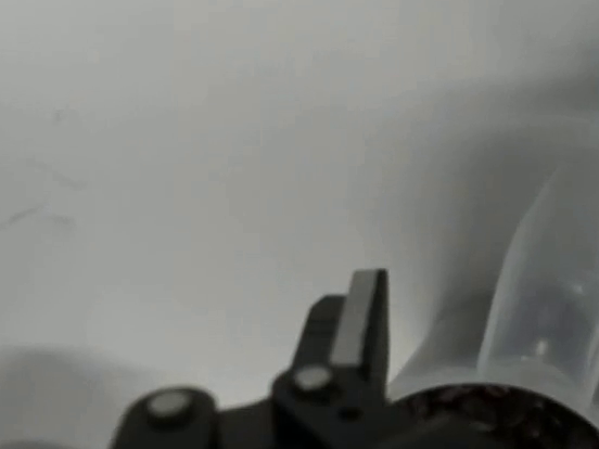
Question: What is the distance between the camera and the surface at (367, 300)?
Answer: 0.142 metres

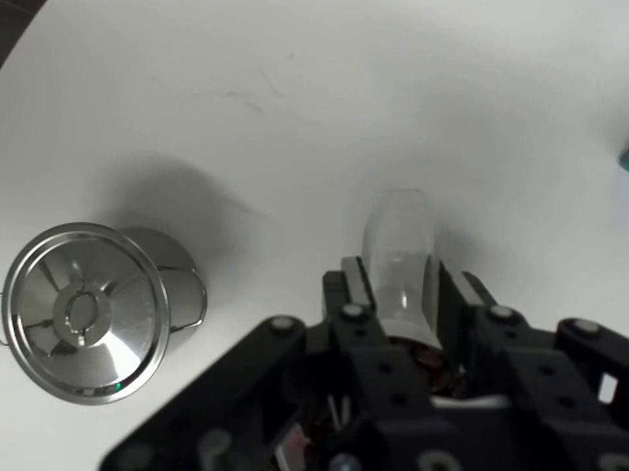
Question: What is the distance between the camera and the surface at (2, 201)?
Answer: 0.332 metres

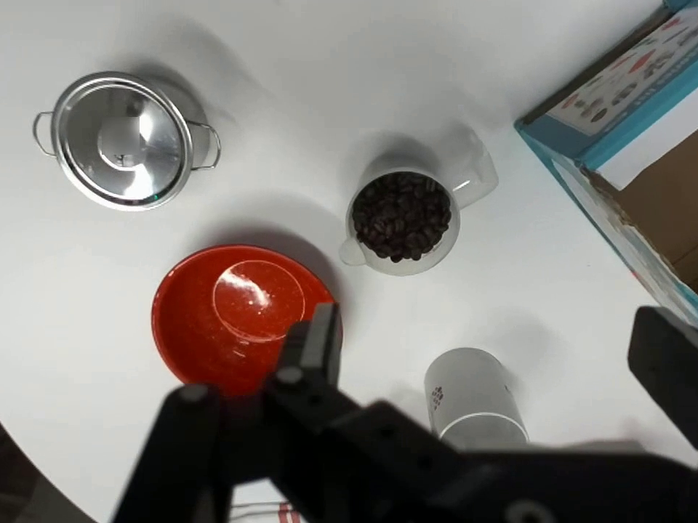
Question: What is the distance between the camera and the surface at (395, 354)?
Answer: 0.545 metres

